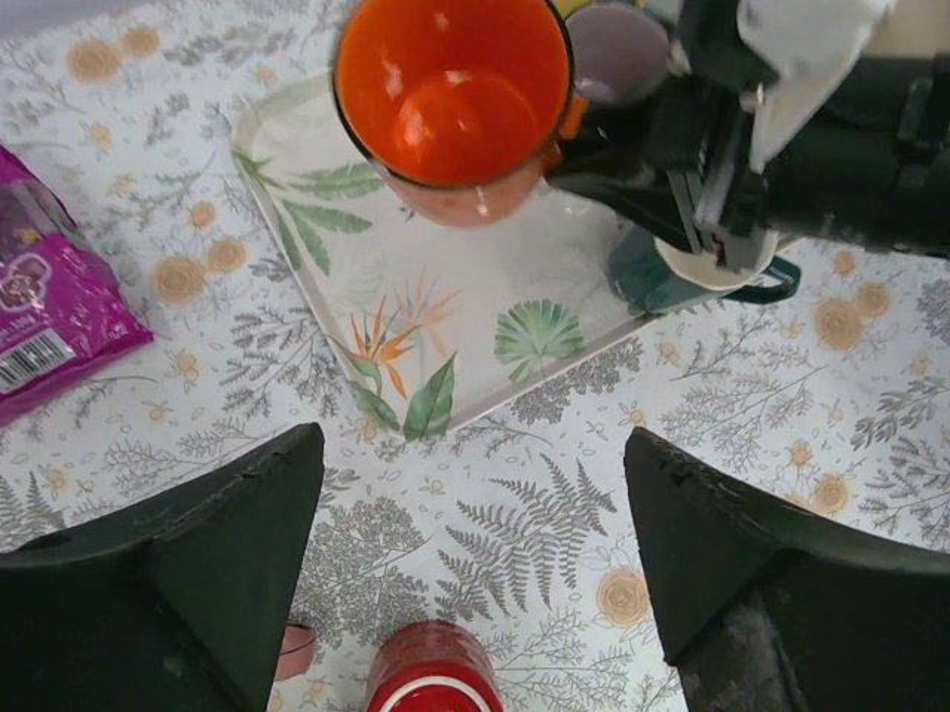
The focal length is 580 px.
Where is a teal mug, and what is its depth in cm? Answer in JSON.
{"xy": [658, 278], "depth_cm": 37.1}
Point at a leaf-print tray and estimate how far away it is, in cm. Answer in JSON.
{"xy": [443, 319], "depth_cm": 44.7}
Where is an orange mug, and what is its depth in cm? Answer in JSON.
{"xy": [456, 97], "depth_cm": 28.4}
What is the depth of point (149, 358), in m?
0.425
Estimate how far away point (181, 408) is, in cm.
42.0
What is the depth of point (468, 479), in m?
0.430
